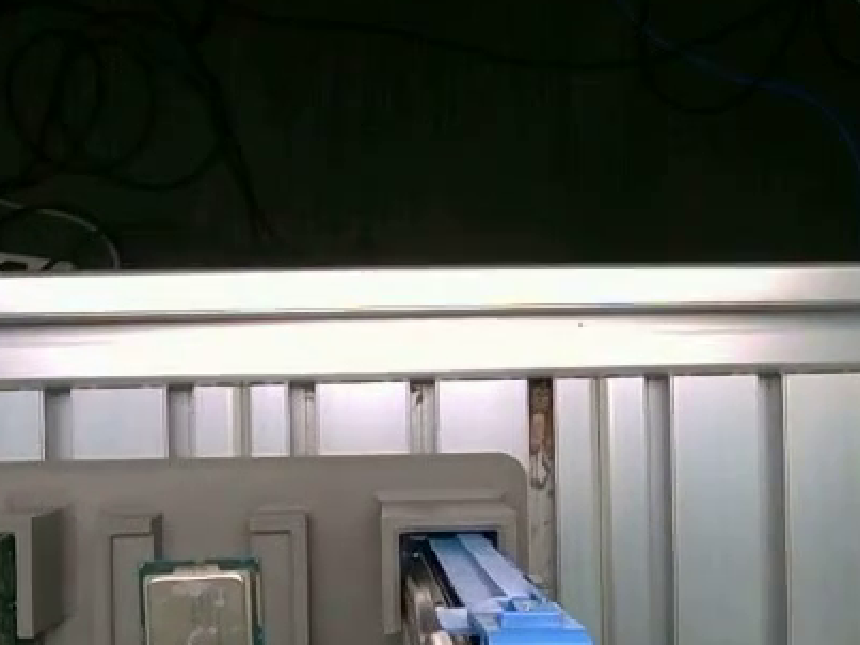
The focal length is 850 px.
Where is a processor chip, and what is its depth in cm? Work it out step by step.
Position in the image: (199, 616)
Edges: (144, 624), (257, 618)
Size in the image = √((257 − 144)² + (624 − 618)²) = 113 px
Real size ≈ 3.4 cm
Distance from the camera = focal length × real size ÷ size in the image = 850 × 3.4 ÷ 113 = 25.6 cm
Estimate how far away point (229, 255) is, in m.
1.107
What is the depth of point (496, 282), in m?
0.284
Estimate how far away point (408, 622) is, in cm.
22.7
